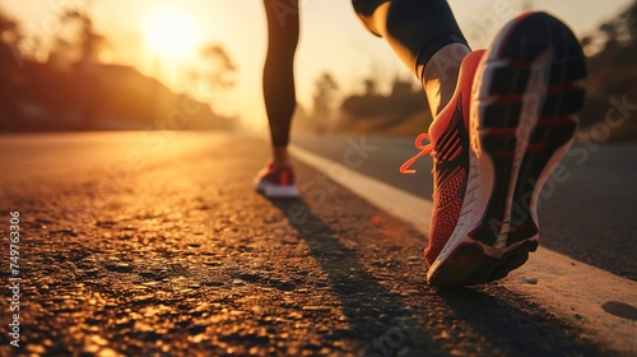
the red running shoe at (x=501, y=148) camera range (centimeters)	59.8
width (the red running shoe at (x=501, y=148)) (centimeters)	11.9
